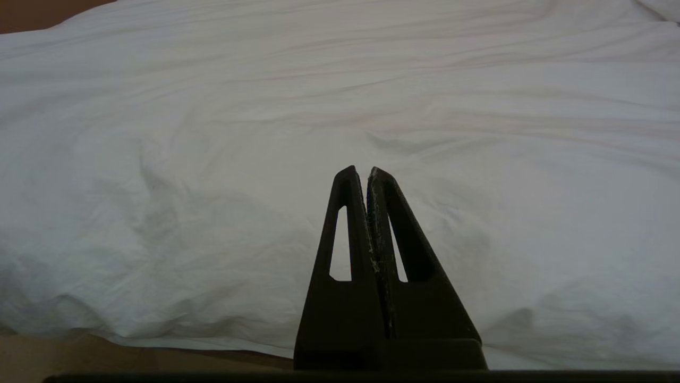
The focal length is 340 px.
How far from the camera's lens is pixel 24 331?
0.37 metres

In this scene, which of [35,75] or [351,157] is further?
[35,75]

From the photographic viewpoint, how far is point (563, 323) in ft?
0.92

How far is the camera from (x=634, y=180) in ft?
1.06

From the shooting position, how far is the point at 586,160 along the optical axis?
33.6 centimetres

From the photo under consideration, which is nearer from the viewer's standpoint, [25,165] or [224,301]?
[224,301]

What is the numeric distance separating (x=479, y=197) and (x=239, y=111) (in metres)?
0.29

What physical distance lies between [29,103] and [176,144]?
8.46 inches

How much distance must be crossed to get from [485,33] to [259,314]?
0.60 metres

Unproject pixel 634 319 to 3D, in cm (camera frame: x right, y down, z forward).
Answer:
(23.7, 10.3, 27.5)

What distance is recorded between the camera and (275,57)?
1.694ft

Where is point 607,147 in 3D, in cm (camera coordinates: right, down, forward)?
(27.1, -4.7, 34.6)

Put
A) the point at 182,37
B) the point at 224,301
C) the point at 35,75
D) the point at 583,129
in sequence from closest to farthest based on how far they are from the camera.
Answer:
the point at 224,301
the point at 583,129
the point at 35,75
the point at 182,37

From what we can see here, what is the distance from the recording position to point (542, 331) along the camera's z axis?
11.16 inches

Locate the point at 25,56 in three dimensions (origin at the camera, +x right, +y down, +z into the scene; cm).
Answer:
(-44.6, -19.2, 47.7)

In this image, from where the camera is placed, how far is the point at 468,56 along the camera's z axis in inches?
21.23

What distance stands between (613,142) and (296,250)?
34.1 centimetres

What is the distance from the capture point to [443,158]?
34.9 centimetres

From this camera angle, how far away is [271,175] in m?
0.34

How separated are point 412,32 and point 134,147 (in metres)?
0.48

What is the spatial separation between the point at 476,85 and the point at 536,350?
0.30 metres

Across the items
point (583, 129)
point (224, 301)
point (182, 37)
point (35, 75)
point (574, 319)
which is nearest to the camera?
point (574, 319)

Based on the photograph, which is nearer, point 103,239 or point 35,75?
point 103,239
